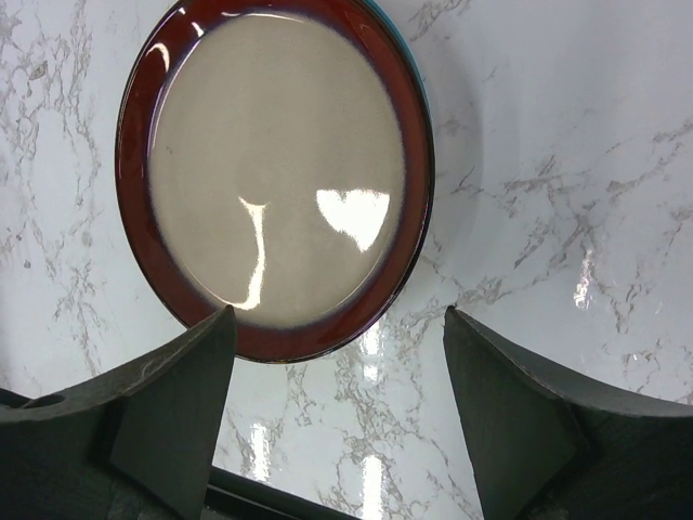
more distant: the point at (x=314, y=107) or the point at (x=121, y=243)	the point at (x=121, y=243)
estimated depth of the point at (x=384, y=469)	25.7 cm
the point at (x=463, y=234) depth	21.3 cm
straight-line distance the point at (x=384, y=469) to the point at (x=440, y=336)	9.5 cm
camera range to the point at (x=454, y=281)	21.9 cm
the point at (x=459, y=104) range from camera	20.3 cm
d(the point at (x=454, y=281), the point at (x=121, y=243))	25.0 cm
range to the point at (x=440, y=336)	22.7 cm
